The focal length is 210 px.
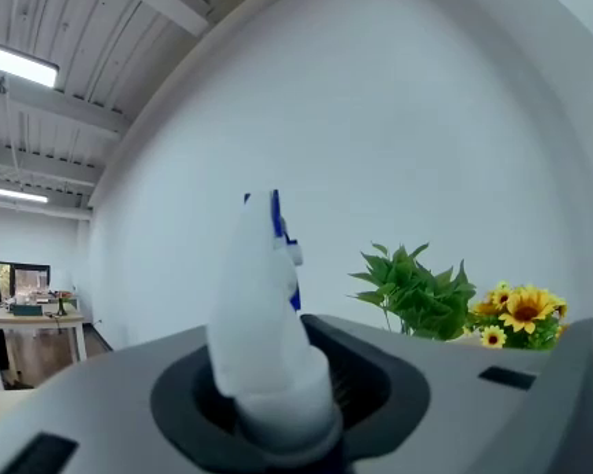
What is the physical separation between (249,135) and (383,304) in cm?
91.8

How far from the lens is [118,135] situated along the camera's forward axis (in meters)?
1.908

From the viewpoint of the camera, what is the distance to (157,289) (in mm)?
1296

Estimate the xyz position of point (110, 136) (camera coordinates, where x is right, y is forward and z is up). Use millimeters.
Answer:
(-2397, 1886, 1235)

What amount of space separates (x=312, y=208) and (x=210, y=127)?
2.877 feet

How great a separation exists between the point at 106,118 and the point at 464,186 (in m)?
3.365

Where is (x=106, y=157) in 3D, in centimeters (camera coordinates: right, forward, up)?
(-312.7, 246.7, 123.4)

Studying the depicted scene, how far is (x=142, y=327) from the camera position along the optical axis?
1.436 meters

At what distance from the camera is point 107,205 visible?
216.4cm

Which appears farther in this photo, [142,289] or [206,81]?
[142,289]

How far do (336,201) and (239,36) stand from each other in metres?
1.441

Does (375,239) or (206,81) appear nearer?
(375,239)

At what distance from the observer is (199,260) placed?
1050 mm

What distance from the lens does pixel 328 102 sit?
0.706 m

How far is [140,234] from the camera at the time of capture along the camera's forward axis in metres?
1.488

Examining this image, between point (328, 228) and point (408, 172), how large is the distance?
30.9 cm

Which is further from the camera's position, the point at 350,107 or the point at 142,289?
the point at 142,289

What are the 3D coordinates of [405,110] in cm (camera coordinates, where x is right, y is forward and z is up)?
(36.7, 56.6, 40.6)

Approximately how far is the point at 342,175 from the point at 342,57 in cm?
54.4

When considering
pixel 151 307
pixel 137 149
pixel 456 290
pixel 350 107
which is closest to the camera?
pixel 456 290

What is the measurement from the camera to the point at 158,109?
5.074ft

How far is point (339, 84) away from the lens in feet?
2.242

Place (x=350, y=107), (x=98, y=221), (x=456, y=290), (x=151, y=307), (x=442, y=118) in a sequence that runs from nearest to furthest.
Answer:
(x=456, y=290) < (x=442, y=118) < (x=350, y=107) < (x=151, y=307) < (x=98, y=221)
